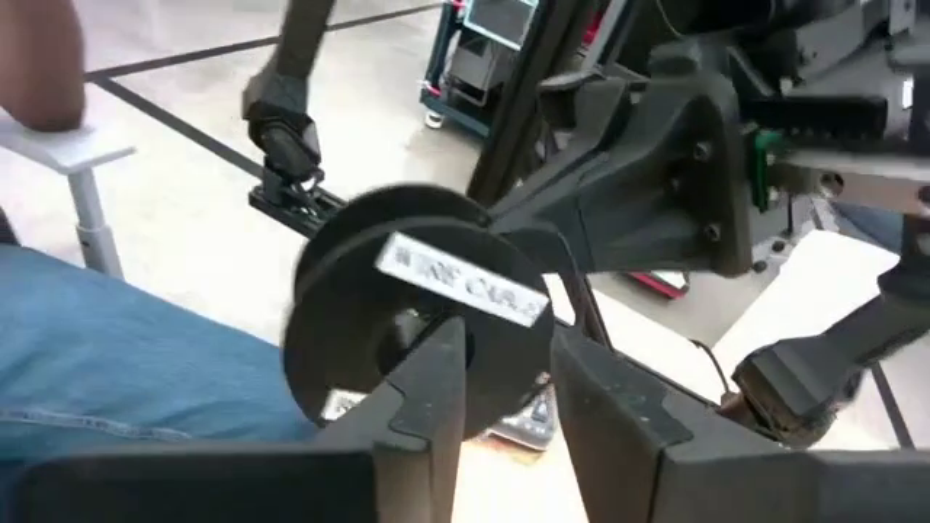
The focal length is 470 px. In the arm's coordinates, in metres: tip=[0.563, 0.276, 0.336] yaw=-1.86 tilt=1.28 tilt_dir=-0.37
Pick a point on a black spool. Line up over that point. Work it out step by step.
Black spool: pixel (414, 314)
Where the gripper would land: (493, 382)
Gap right in the image: about -0.023 m
Gap up in the image: about 0.004 m
Image right, in the arm's axes = (cos(yaw), sin(yaw)) = (cos(-1.86), sin(-1.86)) = (-0.285, -0.958)
Image up, in the arm's axes = (-sin(yaw), cos(yaw)) = (0.958, -0.285)
Move = gap right * image right + gap up * image up = -0.023 * (-0.285, -0.958) + 0.004 * (0.958, -0.285) = (0.010, 0.021) m
Goal = tip + move = (0.563, 0.276) + (0.010, 0.021) = (0.573, 0.297) m
Length of the move = sqrt(0.010^2 + 0.021^2) = 0.023 m
Lined up to begin with (within 0.02 m)? 0.023 >= 0.02, so no
